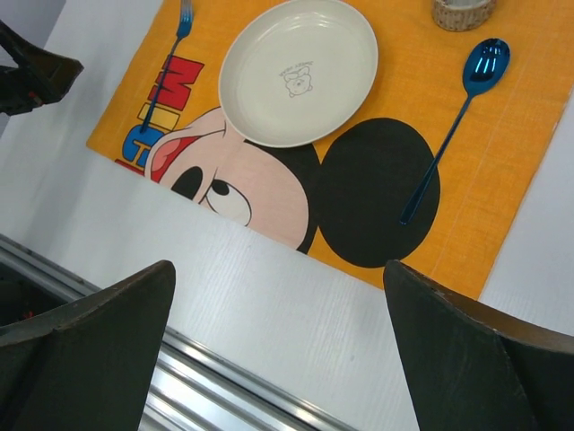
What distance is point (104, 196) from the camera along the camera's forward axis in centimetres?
50.4

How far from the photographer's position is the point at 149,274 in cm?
12.3

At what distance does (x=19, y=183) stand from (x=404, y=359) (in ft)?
2.181

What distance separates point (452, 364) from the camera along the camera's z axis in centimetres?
9.0

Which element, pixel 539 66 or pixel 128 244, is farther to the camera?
pixel 128 244

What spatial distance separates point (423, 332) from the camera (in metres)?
0.109

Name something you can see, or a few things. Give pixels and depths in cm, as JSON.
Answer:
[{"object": "plate", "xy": [298, 73], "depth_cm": 43.9}]

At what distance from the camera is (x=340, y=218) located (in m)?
0.384

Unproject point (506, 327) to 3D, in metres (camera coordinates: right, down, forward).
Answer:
(0.051, 0.025, 0.081)

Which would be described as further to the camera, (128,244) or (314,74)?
(128,244)

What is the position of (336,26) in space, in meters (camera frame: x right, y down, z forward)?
(0.062, -0.237, 0.430)

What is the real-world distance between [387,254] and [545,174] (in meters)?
0.165

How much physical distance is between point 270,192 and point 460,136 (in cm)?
21.4

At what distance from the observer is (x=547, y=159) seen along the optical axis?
33.2cm

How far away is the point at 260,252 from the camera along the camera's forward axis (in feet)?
1.334

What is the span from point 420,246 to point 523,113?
167 millimetres

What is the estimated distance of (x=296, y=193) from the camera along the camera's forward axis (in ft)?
1.336

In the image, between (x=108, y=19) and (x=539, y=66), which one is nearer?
(x=539, y=66)
